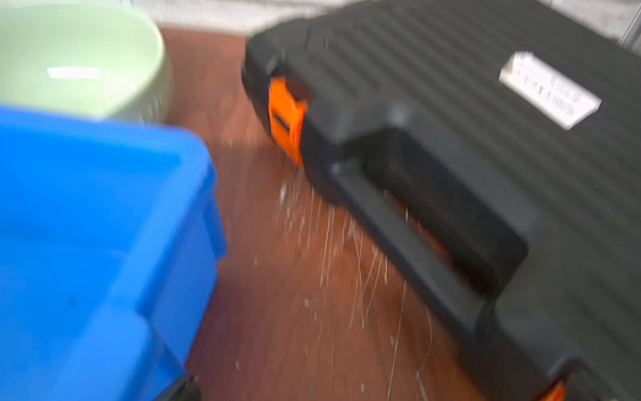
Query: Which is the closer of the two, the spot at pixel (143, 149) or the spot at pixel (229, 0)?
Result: Pretty sure it's the spot at pixel (143, 149).
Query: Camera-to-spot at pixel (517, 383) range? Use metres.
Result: Estimated at 0.156 m.
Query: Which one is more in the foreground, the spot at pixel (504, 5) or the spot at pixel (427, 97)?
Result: Pretty sure it's the spot at pixel (427, 97).
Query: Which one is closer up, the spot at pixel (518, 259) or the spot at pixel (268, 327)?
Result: the spot at pixel (518, 259)
